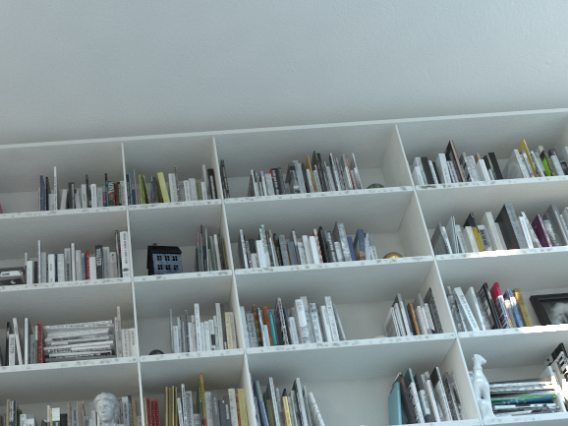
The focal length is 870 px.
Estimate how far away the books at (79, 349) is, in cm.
363.4
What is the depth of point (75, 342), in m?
3.64
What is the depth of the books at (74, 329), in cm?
368.7
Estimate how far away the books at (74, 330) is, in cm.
367.4
